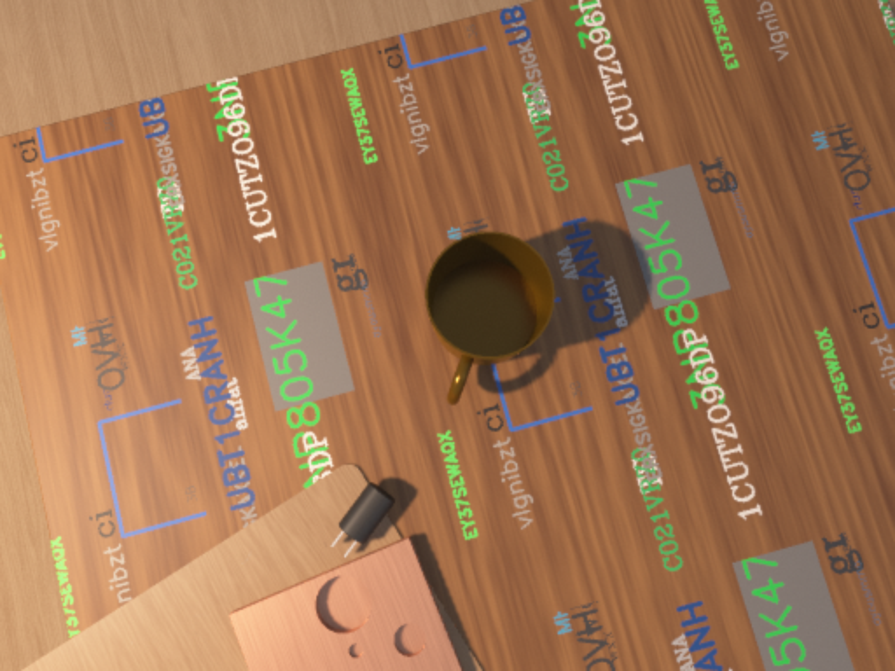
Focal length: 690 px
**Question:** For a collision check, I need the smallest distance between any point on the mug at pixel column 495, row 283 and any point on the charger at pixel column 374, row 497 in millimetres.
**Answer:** roughly 88 millimeters

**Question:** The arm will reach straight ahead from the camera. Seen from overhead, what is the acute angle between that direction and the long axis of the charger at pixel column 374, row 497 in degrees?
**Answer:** roughly 38 degrees

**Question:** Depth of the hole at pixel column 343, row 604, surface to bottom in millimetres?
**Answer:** roughly 9 millimeters

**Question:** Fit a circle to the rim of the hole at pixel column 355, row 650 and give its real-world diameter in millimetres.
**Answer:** roughly 11 millimeters

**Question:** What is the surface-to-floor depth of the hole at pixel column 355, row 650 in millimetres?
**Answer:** roughly 4 millimeters

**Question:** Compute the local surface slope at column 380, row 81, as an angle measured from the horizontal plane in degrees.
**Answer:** roughly 0 degrees

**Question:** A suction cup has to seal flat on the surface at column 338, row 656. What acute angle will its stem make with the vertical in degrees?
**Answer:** roughly 0 degrees

